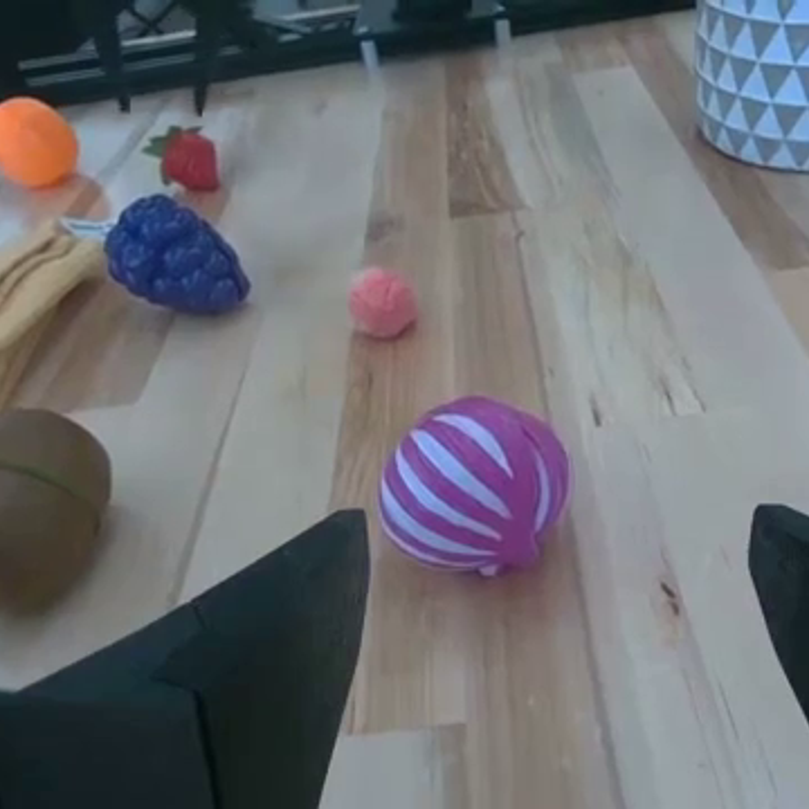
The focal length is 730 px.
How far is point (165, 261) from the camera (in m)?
0.32
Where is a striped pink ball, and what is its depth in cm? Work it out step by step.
Pixel: (477, 468)
Endpoints: (434, 566), (513, 407)
Size in the image = sqrt((513 - 434)^2 + (566 - 407)^2) = 178 px
Physical size: about 4.8 cm
Distance = focal length * physical size / size in the image = 730 * 4.8 / 178 = 19.7 cm
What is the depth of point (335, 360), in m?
0.30
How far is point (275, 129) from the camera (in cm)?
50.4
